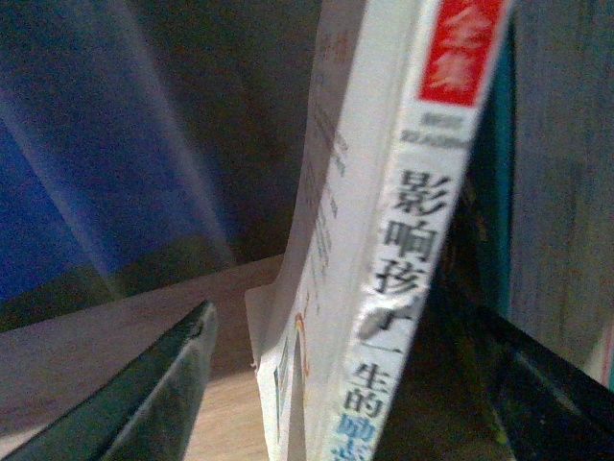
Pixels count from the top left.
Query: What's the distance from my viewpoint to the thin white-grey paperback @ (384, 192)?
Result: About 2.3 in.
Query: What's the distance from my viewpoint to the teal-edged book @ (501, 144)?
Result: About 3.5 in.
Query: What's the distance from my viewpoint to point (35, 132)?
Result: About 13.0 in.
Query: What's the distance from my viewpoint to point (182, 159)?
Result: About 14.2 in.
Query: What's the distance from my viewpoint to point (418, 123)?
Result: About 2.1 in.
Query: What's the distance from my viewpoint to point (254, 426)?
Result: About 7.1 in.
